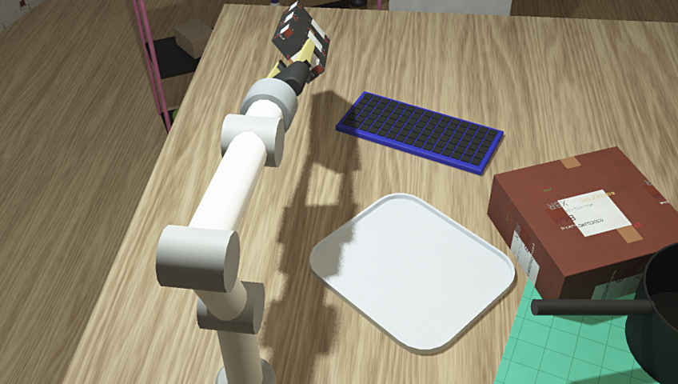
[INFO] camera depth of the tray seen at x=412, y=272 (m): 1.20
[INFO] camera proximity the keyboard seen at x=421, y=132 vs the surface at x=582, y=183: surface at x=582, y=183
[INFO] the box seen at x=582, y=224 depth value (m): 1.14
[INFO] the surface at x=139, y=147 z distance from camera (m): 2.77
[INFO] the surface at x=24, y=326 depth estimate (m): 2.19
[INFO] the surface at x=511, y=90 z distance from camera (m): 1.56
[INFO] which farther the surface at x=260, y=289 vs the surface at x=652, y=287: surface at x=652, y=287
